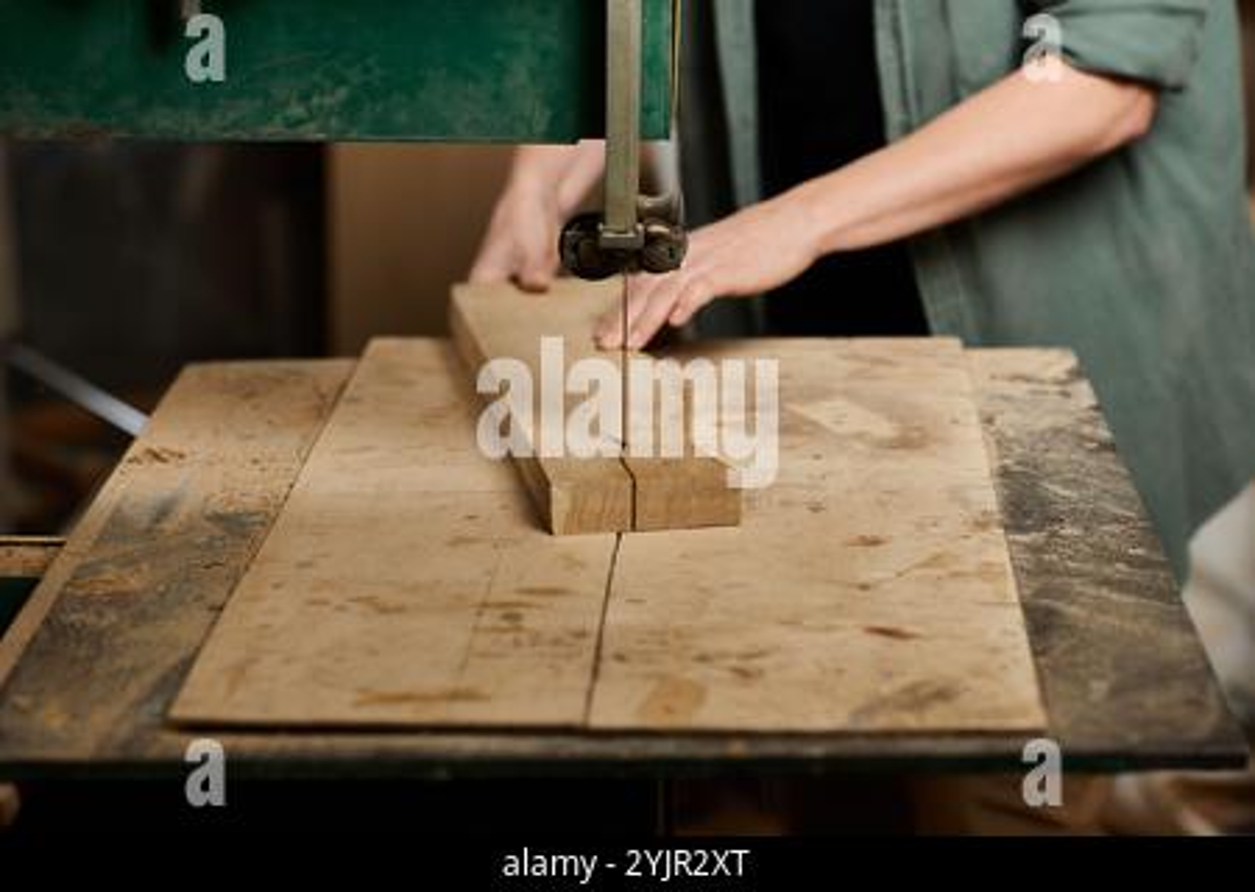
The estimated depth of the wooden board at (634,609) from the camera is 1.9 metres.
